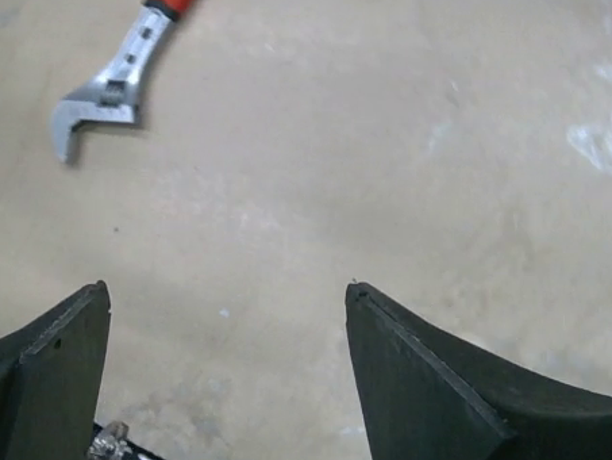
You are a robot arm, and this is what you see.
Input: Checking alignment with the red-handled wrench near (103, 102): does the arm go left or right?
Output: Left
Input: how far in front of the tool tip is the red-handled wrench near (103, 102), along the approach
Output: 234mm
